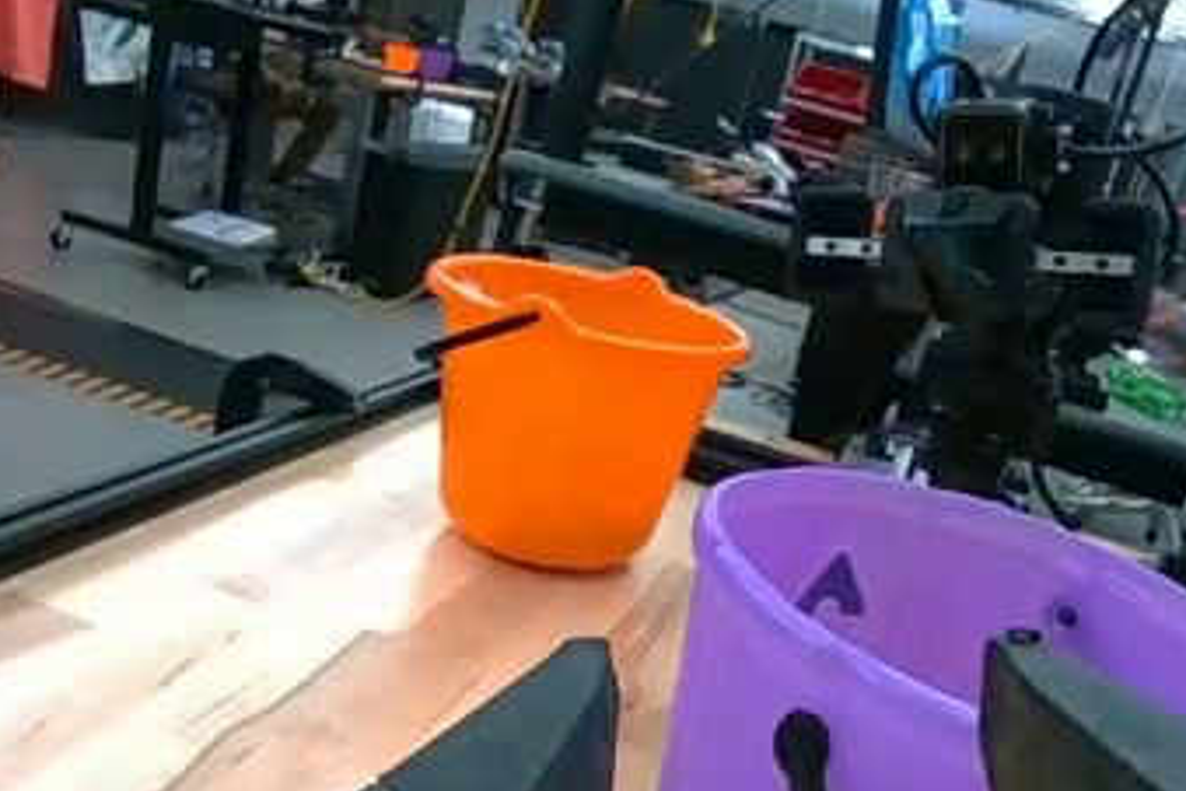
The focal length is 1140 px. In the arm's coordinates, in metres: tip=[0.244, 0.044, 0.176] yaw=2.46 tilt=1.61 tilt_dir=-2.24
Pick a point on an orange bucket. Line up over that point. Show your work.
Orange bucket: at (575, 393)
Going straight down, the gripper lands: below the image
Gap right in the image ≈ -0.051 m
Gap up in the image ≈ 0.414 m
Image right, in the arm's axes = (cos(yaw), sin(yaw)) = (cos(2.46), sin(2.46)) = (-0.777, 0.630)
Image up, in the arm's axes = (-sin(yaw), cos(yaw)) = (-0.630, -0.777)
Move = gap right · image right + gap up · image up = -0.051 · (-0.777, 0.630) + 0.414 · (-0.630, -0.777) = (-0.221, -0.354) m
Goal = tip + move = (0.244, 0.044) + (-0.221, -0.354) = (0.023, -0.310) m
Distance to move = √((-0.221)² + (-0.354)²) = 0.417 m
Lined up already (within 0.02 m)? 0.417 ≥ 0.02, so no
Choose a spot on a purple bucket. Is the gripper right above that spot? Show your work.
Purple bucket: at (865, 568)
Going straight down, the gripper lands: below the image
Gap right in the image ≈ 0.071 m
Gap up in the image ≈ 0.282 m
Image right, in the arm's axes = (cos(yaw), sin(yaw)) = (cos(2.46), sin(2.46)) = (-0.777, 0.630)
Image up, in the arm's axes = (-sin(yaw), cos(yaw)) = (-0.630, -0.777)
Move = gap right · image right + gap up · image up = 0.071 · (-0.777, 0.630) + 0.282 · (-0.630, -0.777) = (-0.233, -0.174) m
Goal = tip + move = (0.244, 0.044) + (-0.233, -0.174) = (0.011, -0.130) m
Distance to move = √((-0.233)² + (-0.174)²) = 0.291 m
Lined up (within 0.02 m)? 0.291 ≥ 0.02, so no
